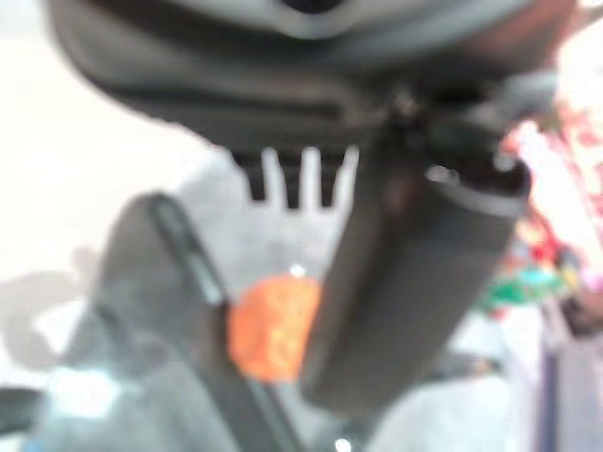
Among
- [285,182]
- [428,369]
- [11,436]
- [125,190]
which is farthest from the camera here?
[125,190]

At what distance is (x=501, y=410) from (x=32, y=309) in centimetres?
82.7

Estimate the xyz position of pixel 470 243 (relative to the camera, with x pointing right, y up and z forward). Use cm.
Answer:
(2.9, -0.1, 5.3)

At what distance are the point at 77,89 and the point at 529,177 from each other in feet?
2.474

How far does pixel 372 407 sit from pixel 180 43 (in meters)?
0.100

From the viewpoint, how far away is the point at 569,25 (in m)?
0.042

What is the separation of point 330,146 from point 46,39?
80.0 cm

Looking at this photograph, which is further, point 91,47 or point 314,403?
point 314,403

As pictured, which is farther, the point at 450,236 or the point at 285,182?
the point at 285,182

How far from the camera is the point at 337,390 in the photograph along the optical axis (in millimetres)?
86

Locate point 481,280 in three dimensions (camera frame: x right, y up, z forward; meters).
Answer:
(0.034, -0.009, 0.058)

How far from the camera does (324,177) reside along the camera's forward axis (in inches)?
5.66

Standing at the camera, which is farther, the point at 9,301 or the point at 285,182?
the point at 9,301

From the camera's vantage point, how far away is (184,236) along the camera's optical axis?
0.235 meters

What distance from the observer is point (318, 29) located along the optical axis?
0.126 ft

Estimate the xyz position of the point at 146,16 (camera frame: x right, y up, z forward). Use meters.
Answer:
(-0.023, 0.030, 0.039)

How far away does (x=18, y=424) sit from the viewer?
0.349 metres

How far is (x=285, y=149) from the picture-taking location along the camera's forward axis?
69 millimetres

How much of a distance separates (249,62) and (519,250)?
44.9 cm

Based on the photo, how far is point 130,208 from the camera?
0.830 ft

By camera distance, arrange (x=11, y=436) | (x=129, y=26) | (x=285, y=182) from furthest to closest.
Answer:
1. (x=11, y=436)
2. (x=285, y=182)
3. (x=129, y=26)

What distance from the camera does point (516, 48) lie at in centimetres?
4.3
